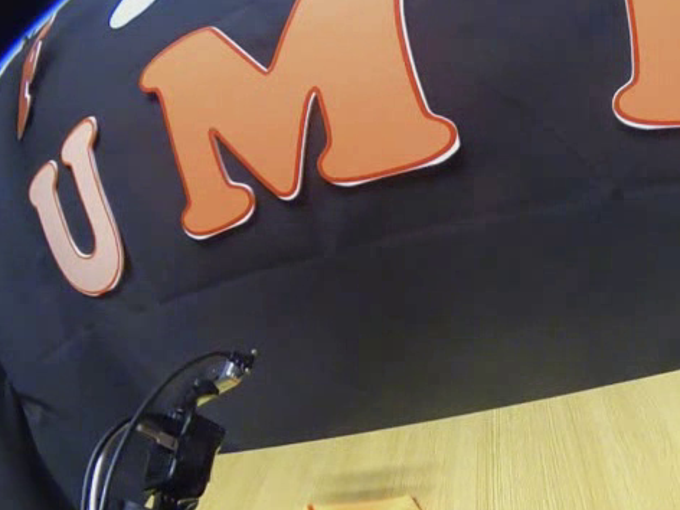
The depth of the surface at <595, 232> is 430 mm.
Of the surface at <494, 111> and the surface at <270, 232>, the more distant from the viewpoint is the surface at <270, 232>.
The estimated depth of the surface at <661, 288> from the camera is 427 mm.
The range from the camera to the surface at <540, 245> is 457 mm.
